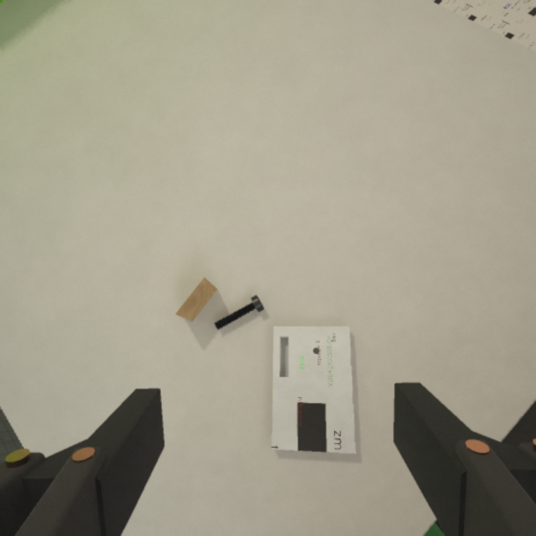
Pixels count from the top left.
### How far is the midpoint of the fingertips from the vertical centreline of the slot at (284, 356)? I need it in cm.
about 4.0 cm

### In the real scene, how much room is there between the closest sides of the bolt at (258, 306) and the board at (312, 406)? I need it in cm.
about 2.2 cm

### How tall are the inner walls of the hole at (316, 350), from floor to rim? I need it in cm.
about 1.2 cm

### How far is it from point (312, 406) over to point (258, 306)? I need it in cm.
about 11.5 cm

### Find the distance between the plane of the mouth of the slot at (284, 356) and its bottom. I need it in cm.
about 1.3 cm

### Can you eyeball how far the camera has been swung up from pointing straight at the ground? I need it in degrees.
about 20°

